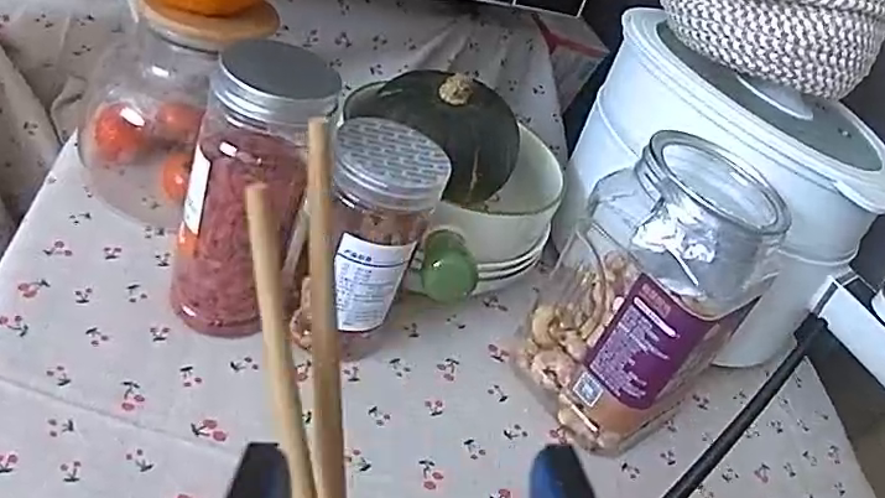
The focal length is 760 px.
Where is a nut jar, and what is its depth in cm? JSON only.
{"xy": [677, 243], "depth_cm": 35.2}
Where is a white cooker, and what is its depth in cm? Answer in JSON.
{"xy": [822, 159], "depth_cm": 39.6}
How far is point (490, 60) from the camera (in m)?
0.688
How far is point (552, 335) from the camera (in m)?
0.429
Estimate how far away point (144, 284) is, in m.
0.401
